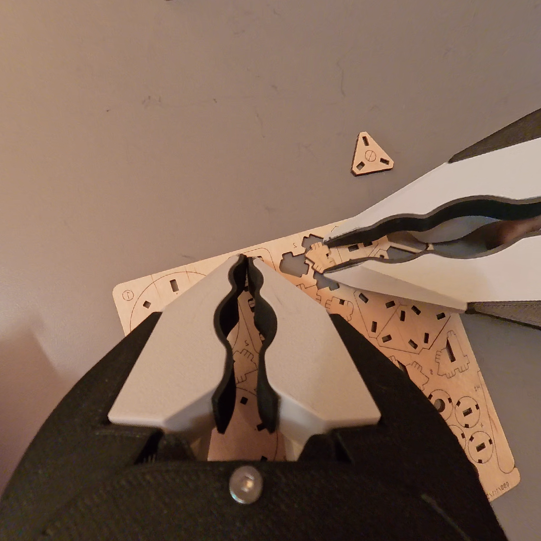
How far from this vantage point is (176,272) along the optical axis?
0.144 metres

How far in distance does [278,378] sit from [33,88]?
0.188 meters

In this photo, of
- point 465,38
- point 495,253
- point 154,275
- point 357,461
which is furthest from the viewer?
point 465,38

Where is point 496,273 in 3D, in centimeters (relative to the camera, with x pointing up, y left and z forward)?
(-0.2, -8.6, 11.6)

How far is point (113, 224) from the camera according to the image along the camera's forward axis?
0.465 feet

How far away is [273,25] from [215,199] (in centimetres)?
12.3

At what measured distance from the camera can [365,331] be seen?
0.540 feet

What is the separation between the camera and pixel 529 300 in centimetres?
10.9

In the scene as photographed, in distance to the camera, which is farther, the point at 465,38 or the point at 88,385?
the point at 465,38

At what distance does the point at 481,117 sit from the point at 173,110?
21.3 centimetres

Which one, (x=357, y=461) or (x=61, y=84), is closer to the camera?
(x=357, y=461)

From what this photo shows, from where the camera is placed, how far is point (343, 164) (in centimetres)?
18.5

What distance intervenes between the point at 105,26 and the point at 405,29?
0.196 meters

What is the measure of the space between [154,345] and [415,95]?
0.231 metres

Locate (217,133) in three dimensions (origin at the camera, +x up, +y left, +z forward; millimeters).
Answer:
(77, 32, 167)

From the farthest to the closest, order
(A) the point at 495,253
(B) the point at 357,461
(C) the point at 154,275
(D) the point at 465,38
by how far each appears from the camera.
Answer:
(D) the point at 465,38, (C) the point at 154,275, (A) the point at 495,253, (B) the point at 357,461

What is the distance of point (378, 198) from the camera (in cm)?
18.7

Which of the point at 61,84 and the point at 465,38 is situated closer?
the point at 61,84

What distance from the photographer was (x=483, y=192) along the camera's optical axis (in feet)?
0.414

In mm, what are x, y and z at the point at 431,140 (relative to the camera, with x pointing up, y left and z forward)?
(86, -107, 207)

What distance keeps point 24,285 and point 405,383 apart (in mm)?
161

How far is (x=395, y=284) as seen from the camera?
133mm

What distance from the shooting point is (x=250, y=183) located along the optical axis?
0.545 ft
